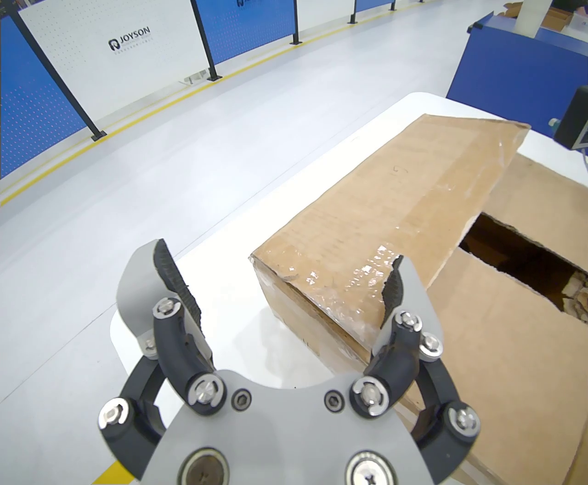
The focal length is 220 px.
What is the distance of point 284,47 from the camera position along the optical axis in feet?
9.687

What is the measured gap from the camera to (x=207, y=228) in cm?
126.4

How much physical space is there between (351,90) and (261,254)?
2519 millimetres

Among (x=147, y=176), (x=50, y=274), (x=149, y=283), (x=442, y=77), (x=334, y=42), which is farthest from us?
(x=334, y=42)

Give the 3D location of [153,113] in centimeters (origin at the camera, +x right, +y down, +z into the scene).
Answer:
(-135.2, -138.0, 218.1)

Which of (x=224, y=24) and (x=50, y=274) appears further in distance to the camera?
(x=224, y=24)

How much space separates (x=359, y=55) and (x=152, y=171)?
2767 mm

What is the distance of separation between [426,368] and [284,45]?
4.112m

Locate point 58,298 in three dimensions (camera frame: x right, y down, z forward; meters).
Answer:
(-1.216, 0.273, 1.098)

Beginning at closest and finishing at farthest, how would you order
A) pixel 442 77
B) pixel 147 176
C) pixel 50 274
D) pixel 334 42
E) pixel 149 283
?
pixel 149 283, pixel 50 274, pixel 147 176, pixel 442 77, pixel 334 42

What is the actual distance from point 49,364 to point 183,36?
3033 mm

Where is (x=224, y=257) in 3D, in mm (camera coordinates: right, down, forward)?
(-103, 18, 375)

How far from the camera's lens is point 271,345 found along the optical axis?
294mm

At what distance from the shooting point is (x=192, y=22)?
214.3 cm

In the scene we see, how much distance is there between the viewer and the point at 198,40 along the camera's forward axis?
2.283m

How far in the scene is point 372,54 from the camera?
2550 millimetres

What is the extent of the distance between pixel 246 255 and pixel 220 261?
4.4 centimetres

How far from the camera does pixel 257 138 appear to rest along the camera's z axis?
174.2cm

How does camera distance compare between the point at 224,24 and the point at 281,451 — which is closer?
the point at 281,451

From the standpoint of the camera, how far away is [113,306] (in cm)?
105.1

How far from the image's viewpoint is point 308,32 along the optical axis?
3.075m

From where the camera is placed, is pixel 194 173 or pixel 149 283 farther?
pixel 194 173

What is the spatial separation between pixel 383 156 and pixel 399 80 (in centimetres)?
266.4
